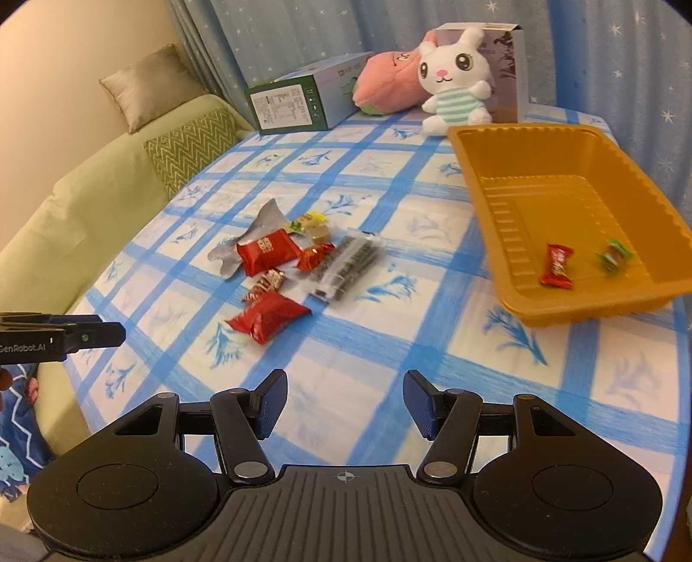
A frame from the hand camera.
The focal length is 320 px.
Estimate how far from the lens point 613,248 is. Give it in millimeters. roughly 228 millimeters
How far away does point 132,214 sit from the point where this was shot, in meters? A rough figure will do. roughly 1.19 meters
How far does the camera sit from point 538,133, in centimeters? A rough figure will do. roughly 31 centimeters
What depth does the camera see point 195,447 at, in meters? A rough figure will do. roughly 0.23 meters
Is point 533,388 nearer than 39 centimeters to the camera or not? yes
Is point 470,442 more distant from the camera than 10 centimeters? no
